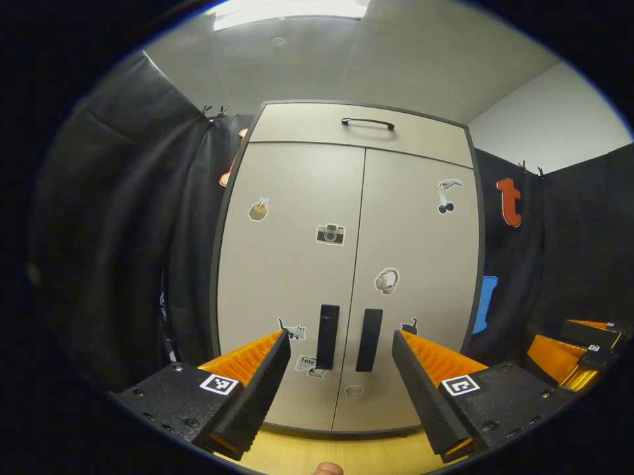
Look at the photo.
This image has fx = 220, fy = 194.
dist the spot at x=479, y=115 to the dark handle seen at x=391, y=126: 73.0in
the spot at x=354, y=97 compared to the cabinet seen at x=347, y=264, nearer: the cabinet seen at x=347, y=264
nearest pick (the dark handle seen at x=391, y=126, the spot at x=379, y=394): the spot at x=379, y=394
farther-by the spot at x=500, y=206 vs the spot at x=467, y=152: 9.9in
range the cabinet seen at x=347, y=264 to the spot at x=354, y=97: 77.0in
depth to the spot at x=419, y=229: 13.3in
